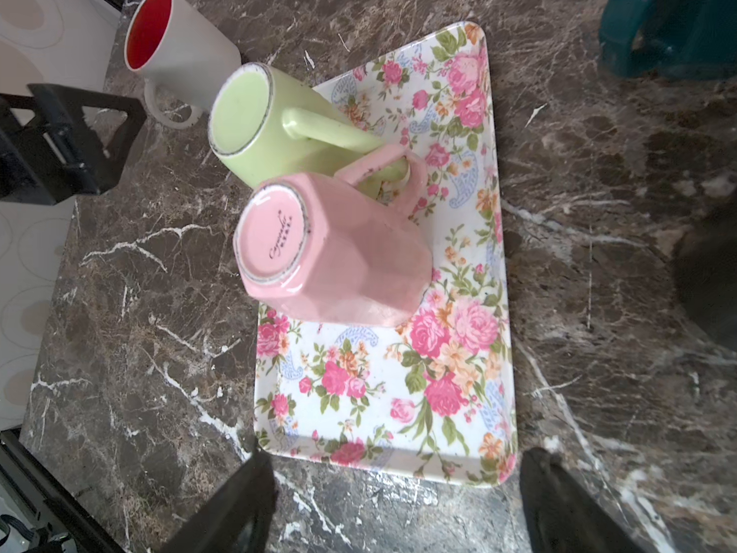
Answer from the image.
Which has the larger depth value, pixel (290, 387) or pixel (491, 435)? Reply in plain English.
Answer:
I think pixel (290, 387).
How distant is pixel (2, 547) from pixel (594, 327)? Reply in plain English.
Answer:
69.6 centimetres
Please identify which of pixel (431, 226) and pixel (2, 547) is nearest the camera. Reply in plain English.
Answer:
That's pixel (431, 226).
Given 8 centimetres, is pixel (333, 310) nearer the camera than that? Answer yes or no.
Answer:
no
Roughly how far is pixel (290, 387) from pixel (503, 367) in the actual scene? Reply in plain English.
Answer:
Somewhere around 18.1 centimetres.
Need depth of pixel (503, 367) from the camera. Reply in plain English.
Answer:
I'd estimate 19.8 centimetres.
